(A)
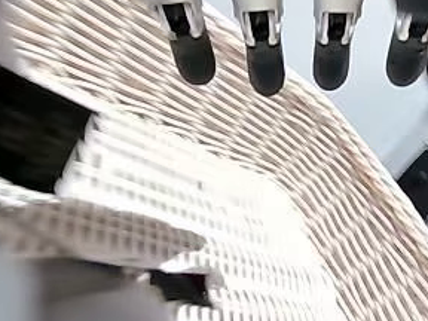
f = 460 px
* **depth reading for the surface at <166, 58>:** 0.283 m
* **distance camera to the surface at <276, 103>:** 0.317 m
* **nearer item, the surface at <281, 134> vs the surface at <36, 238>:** the surface at <36, 238>
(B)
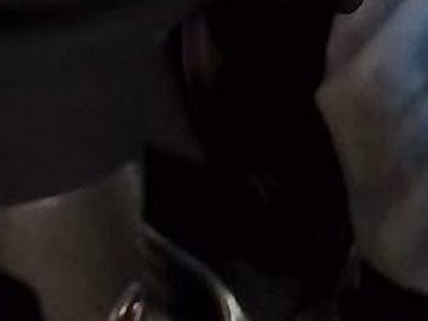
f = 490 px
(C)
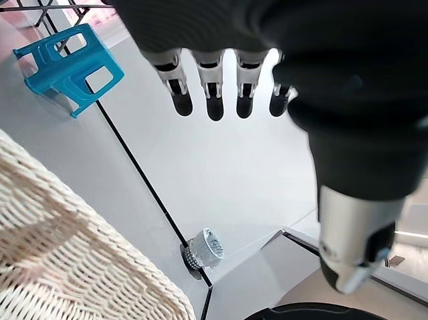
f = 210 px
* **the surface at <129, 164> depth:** 1.697 m
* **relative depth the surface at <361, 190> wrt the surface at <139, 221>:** -1.194 m
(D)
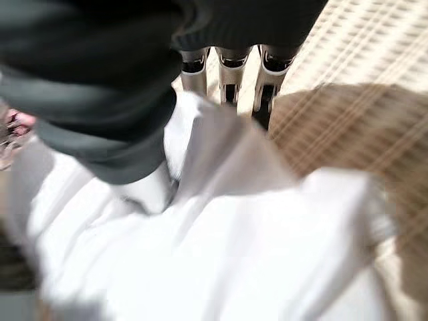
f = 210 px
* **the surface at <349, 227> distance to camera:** 0.096 m
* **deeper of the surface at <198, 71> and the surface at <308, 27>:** the surface at <198, 71>
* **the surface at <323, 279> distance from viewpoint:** 0.089 m
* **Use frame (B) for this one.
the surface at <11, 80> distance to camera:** 0.063 m
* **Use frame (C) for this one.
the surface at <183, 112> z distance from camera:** 0.164 m
